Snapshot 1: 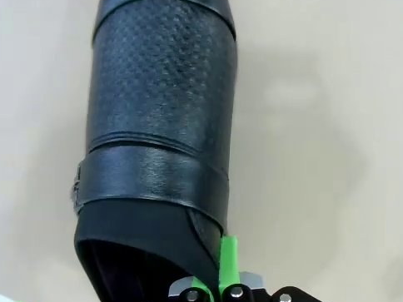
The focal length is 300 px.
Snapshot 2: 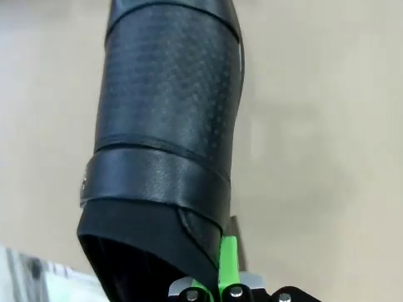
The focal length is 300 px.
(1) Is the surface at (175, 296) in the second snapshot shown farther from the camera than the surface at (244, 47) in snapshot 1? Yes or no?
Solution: no
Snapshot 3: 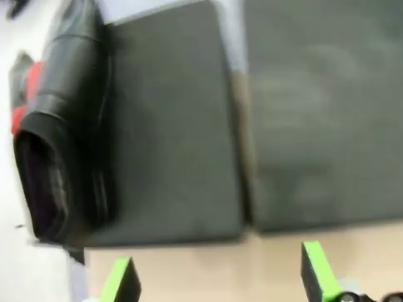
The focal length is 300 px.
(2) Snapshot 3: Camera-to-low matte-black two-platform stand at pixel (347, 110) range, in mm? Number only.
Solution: 250
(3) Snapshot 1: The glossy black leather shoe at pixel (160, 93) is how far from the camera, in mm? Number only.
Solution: 124
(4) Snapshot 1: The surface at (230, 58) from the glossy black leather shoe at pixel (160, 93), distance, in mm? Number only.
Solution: 44
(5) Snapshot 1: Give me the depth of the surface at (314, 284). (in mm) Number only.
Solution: 229
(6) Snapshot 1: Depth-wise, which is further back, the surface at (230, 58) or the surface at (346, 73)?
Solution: surface at (346, 73)
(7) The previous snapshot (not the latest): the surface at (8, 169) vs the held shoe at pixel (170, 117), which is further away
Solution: surface at (8, 169)
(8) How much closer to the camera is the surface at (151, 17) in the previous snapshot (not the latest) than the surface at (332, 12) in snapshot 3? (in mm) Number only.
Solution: 112
